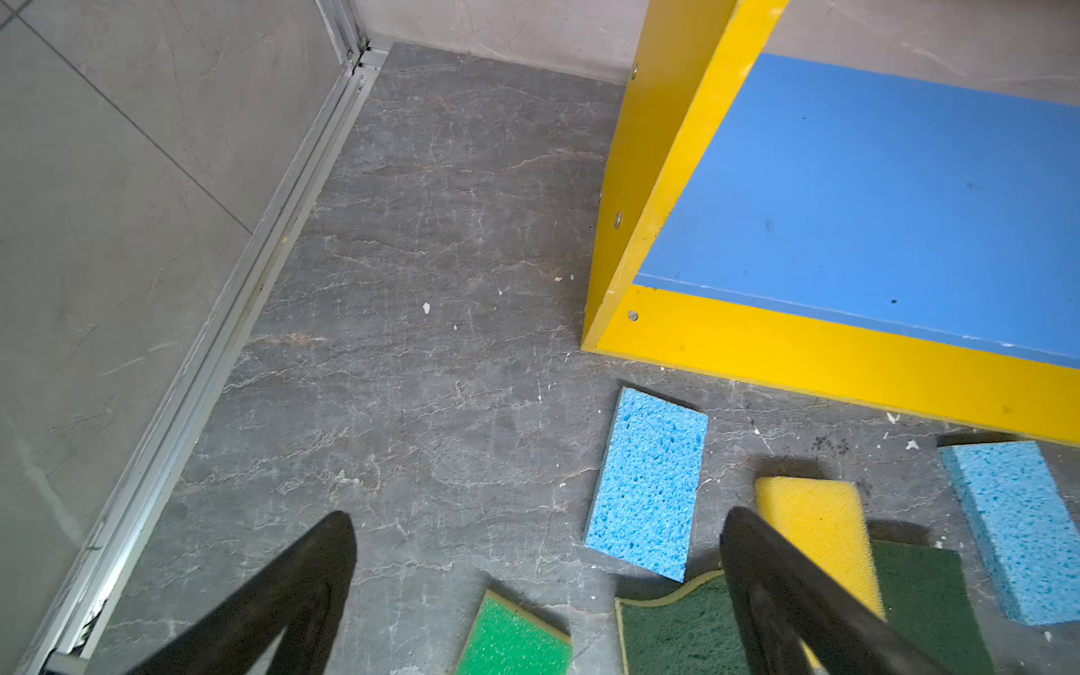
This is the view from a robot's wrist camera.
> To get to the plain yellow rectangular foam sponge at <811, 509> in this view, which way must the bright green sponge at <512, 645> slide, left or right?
right
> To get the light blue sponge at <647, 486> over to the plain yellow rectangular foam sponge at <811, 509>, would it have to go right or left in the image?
right
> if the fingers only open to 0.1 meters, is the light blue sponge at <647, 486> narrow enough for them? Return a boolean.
true
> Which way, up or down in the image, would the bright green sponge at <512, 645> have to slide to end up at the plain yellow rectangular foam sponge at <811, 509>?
up
